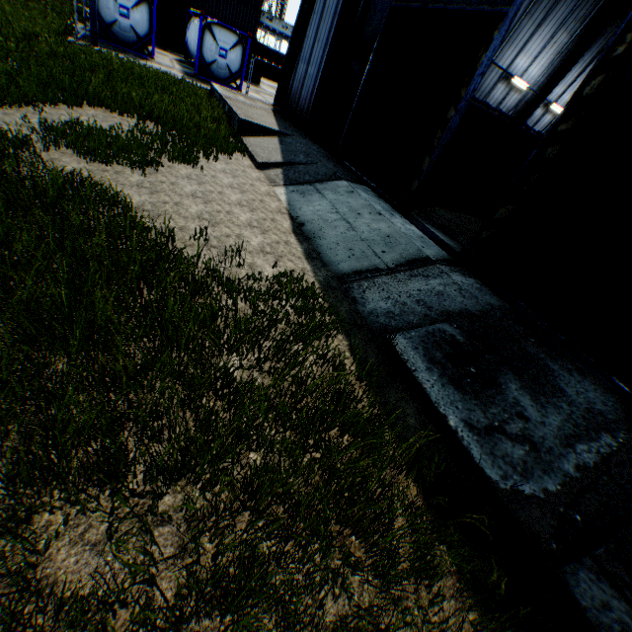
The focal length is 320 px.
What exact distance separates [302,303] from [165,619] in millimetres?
3699

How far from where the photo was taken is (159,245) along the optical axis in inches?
167

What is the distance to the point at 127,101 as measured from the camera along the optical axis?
884 centimetres

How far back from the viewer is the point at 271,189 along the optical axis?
28.6 ft

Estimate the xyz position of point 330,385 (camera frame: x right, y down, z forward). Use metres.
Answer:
(0.16, 0.76, 3.45)

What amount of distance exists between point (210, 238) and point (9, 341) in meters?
3.44

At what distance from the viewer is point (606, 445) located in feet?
12.8

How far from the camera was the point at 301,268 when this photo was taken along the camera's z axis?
5895 mm

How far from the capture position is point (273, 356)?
3.56 m

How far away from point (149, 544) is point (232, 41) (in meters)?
25.2

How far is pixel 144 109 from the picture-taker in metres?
9.16

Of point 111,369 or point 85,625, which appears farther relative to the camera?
point 111,369

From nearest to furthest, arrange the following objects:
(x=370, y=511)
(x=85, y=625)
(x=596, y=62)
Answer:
(x=85, y=625) → (x=370, y=511) → (x=596, y=62)

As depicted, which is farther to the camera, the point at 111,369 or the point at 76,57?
the point at 76,57

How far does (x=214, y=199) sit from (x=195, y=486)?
5.97 meters

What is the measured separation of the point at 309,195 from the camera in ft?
28.4

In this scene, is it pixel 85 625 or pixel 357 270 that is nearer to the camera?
pixel 85 625

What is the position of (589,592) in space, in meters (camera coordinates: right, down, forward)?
(2.27, 2.30, 2.63)

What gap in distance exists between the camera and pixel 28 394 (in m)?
2.63

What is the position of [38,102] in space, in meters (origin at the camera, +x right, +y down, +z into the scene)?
(-6.60, -5.07, 7.50)

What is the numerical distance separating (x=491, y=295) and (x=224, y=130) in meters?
9.46

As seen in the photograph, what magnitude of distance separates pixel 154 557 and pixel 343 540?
1417 mm

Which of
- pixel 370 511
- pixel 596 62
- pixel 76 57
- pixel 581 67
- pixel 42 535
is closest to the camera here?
pixel 42 535
